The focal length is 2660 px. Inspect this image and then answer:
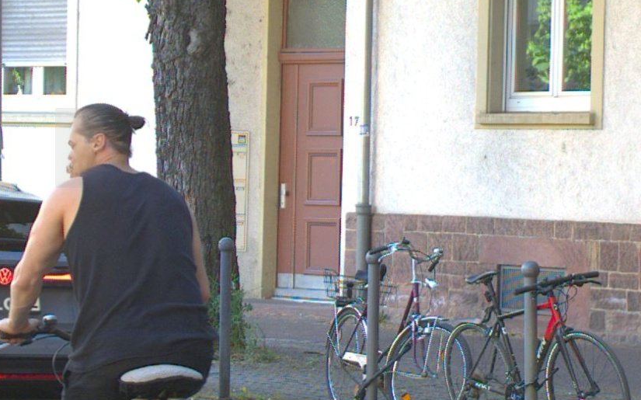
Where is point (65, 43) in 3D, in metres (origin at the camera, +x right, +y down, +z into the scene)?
(-2.59, -1.57, 27.04)

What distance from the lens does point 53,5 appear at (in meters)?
27.2

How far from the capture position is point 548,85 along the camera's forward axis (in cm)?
2290

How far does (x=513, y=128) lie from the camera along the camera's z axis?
2255cm

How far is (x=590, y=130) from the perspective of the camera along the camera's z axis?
21881 millimetres

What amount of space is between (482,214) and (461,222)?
28 centimetres

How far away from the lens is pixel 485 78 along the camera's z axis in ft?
75.1

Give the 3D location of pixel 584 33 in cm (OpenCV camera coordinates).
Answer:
(220, -138, 2224)

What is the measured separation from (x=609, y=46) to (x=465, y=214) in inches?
153

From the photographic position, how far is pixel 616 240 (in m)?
21.6

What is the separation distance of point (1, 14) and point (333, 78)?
4061 mm

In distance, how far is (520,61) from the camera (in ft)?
74.4

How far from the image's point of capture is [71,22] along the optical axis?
88.6 feet

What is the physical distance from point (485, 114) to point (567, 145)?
1.05 m

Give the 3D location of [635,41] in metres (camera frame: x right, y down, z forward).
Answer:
(2.53, -1.26, 21.44)

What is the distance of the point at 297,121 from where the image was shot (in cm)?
2562

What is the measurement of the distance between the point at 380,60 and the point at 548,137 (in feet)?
7.20
